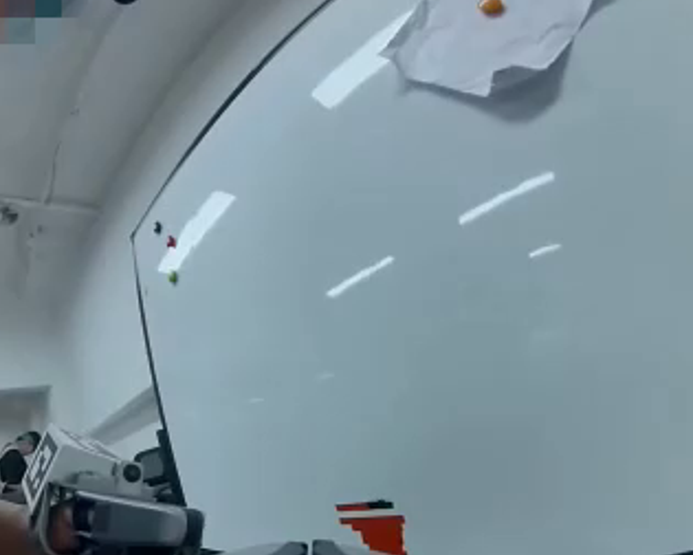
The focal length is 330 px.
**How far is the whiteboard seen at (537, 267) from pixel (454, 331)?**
approx. 4.2 inches

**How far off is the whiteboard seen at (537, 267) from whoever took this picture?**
approx. 12.4 inches

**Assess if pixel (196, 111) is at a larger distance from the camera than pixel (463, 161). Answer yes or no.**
yes

